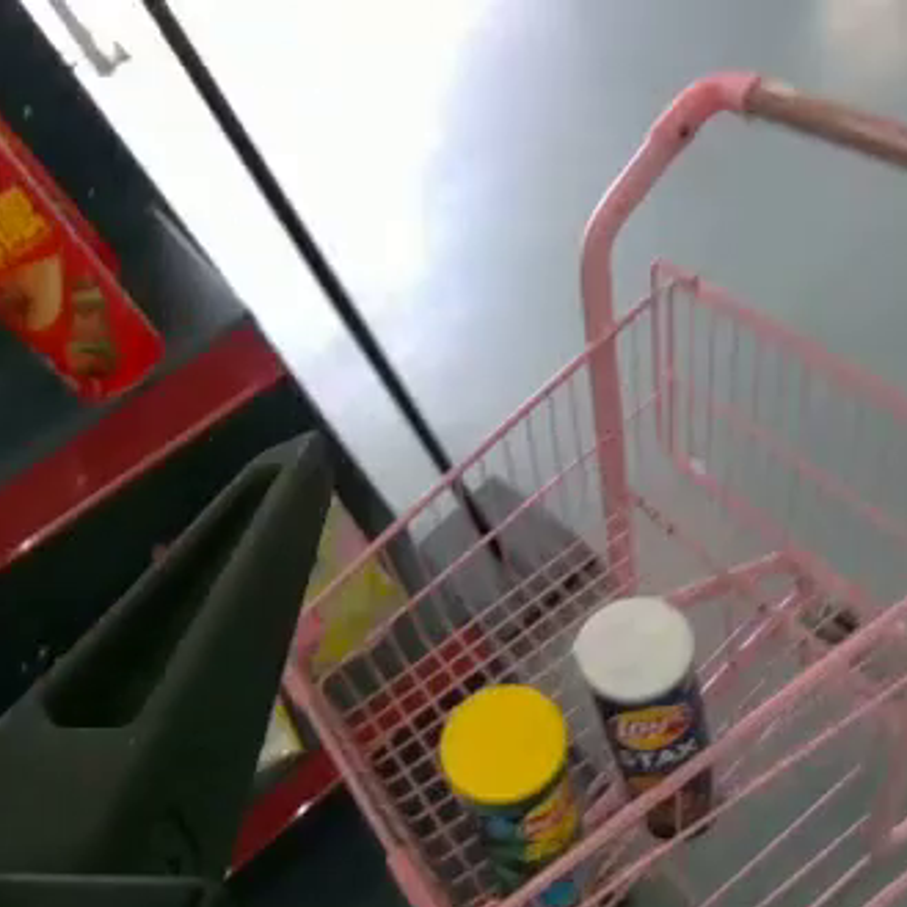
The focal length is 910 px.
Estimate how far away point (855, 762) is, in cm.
113.4
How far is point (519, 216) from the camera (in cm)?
196.4
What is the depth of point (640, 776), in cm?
57.0
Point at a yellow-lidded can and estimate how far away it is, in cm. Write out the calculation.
Position in the image: (505, 734)
Endpoints: (465, 805), (567, 756)
Apparent span = √((567 − 465)² + (805 − 756)²) = 113 px
Physical span ≈ 6.0 cm
Distance from the camera = focal length × physical span ÷ apparent span = 910 × 6.0 ÷ 113 = 48.3 cm
